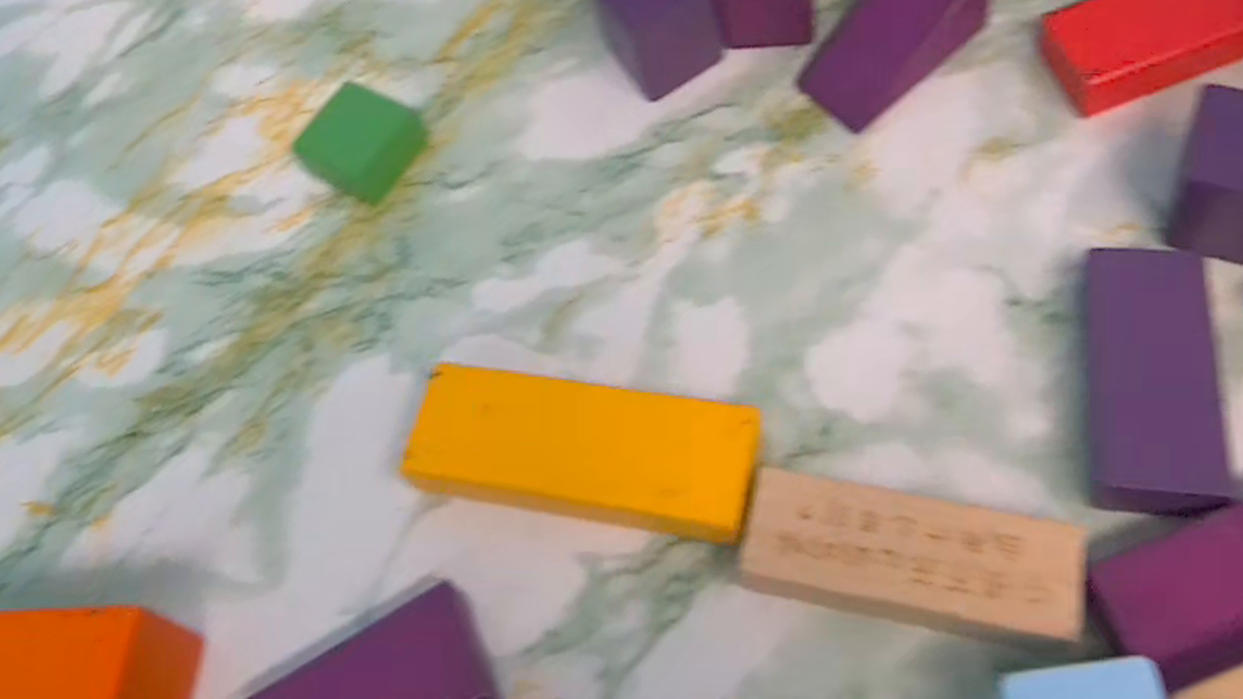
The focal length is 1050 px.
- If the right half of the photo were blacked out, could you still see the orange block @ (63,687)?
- Yes
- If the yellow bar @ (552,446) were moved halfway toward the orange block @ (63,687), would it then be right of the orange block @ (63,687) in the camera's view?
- Yes
